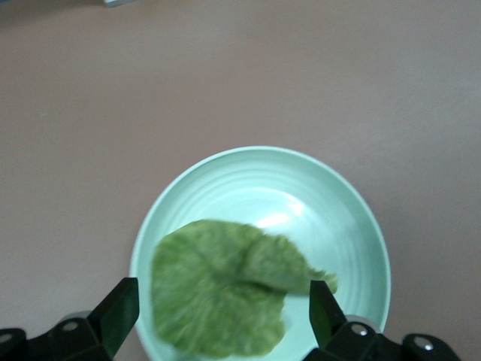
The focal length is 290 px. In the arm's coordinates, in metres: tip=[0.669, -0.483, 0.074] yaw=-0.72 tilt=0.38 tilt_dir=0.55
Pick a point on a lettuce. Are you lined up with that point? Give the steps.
Lettuce: pixel (225, 298)
Where the gripper would land: (220, 286)
Offset right in the image ≈ 0.004 m
Offset up in the image ≈ -0.009 m
Image right, in the arm's axes = (cos(yaw), sin(yaw)) = (cos(-0.72), sin(-0.72)) = (0.752, -0.659)
Image up, in the arm's axes = (-sin(yaw), cos(yaw)) = (0.659, 0.752)
Move = offset right × image right + offset up × image up = 0.004 × (0.752, -0.659) + (-0.009) × (0.659, 0.752) = (-0.003, -0.009) m
Goal = tip + move = (0.669, -0.483) + (-0.003, -0.009) = (0.666, -0.492) m
Distance to move = √((-0.003)² + (-0.009)²) = 0.009 m
Lined up (within 0.02 m)? 0.009 < 0.02, so yes
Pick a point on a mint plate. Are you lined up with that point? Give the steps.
Mint plate: pixel (339, 204)
Where the gripper would land: (220, 286)
Offset right in the image ≈ 0.101 m
Offset up in the image ≈ 0.065 m
Image right, in the arm's axes = (cos(yaw), sin(yaw)) = (cos(-0.72), sin(-0.72)) = (0.752, -0.659)
Image up, in the arm's axes = (-sin(yaw), cos(yaw)) = (0.659, 0.752)
Move = offset right × image right + offset up × image up = 0.101 × (0.752, -0.659) + 0.065 × (0.659, 0.752) = (0.119, -0.018) m
Goal = tip + move = (0.669, -0.483) + (0.119, -0.018) = (0.788, -0.501) m
Distance to move = √(0.119² + (-0.018)²) = 0.120 m
Lined up (within 0.02 m)? 0.120 ≥ 0.02, so no
